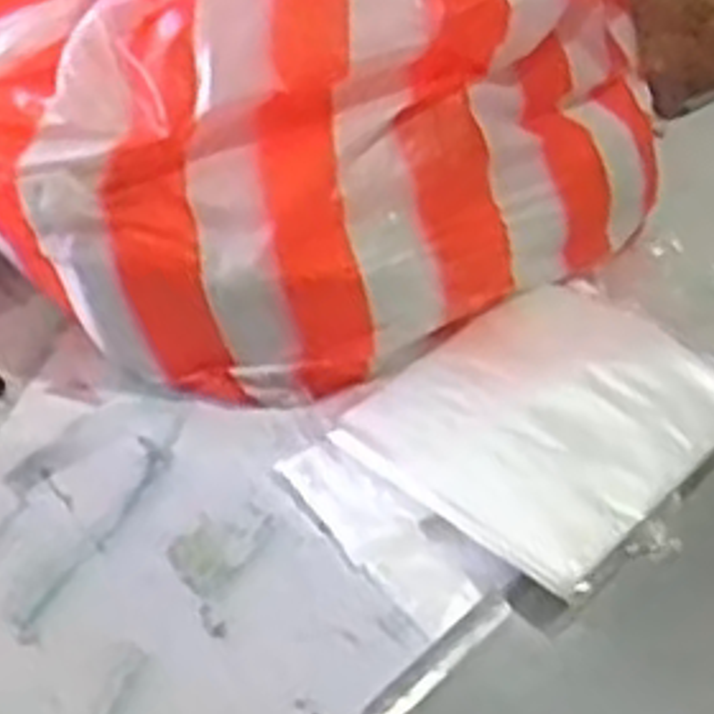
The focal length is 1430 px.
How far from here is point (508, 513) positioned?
587mm

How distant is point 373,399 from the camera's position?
63.2cm

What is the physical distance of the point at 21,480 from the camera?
2.079ft

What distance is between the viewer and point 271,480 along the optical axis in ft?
2.064

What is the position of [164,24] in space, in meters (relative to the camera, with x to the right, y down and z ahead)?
(-0.083, -0.144, 0.614)

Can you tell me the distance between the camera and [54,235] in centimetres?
61.8

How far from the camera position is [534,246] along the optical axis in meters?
0.661

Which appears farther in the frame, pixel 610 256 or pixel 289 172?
pixel 610 256

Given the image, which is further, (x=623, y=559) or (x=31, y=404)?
(x=31, y=404)

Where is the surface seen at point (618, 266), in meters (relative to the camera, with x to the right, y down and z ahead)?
(0.127, -0.044, 0.689)

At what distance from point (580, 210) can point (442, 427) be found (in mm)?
131

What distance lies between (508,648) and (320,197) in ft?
0.653

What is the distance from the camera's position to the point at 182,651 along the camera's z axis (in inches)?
22.77

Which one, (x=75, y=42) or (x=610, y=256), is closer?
(x=75, y=42)

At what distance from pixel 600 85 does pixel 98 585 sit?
325 millimetres

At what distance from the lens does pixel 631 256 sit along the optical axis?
69.3 centimetres

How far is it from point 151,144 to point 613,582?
0.857 ft

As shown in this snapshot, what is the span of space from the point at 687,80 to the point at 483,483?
1.042ft

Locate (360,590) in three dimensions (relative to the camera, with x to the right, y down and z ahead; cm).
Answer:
(0.2, 9.4, 58.9)

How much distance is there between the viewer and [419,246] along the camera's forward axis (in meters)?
0.622

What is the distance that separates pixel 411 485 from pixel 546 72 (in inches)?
7.84
